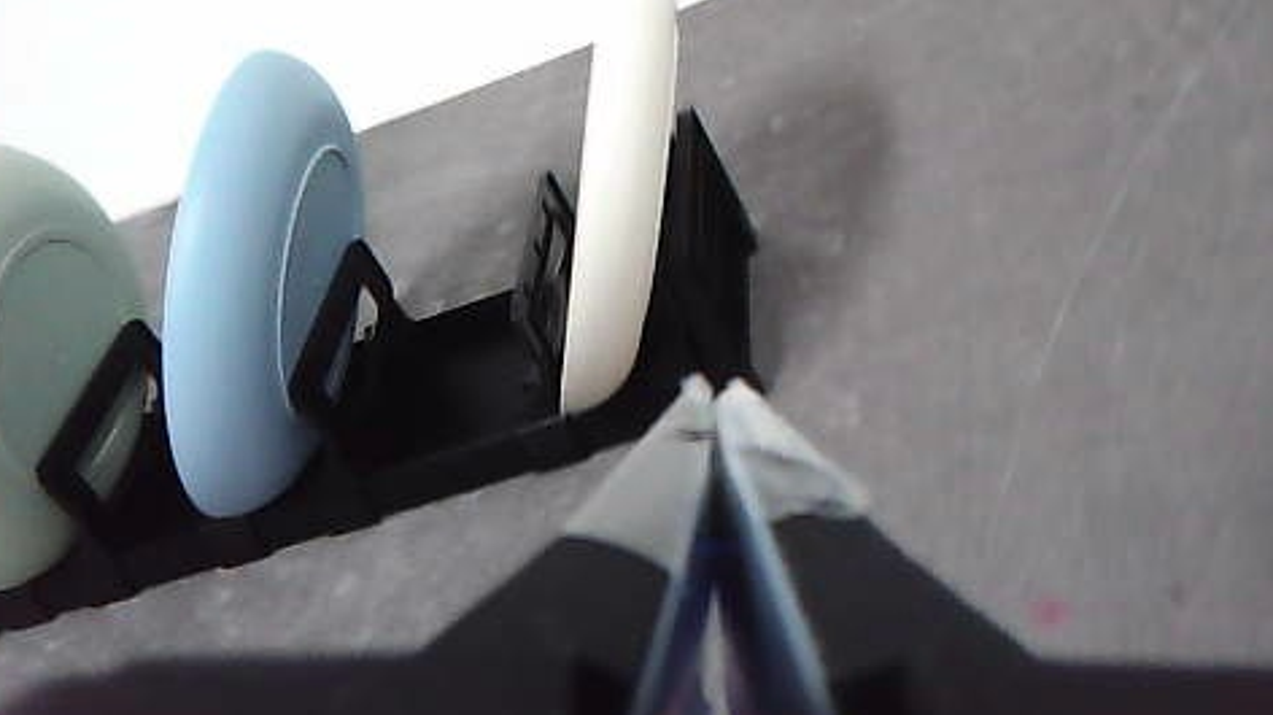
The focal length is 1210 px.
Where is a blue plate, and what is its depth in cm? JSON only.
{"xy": [268, 219], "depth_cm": 45.5}
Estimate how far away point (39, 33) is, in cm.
84.5
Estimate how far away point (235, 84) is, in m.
0.46
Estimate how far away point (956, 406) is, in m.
0.45
